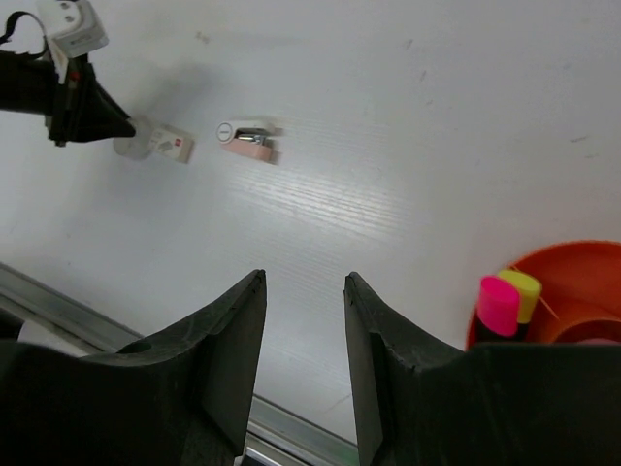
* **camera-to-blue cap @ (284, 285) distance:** not visible
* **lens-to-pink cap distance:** 22.9 cm
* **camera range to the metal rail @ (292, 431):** 40.6 cm
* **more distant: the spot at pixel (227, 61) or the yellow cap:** the spot at pixel (227, 61)
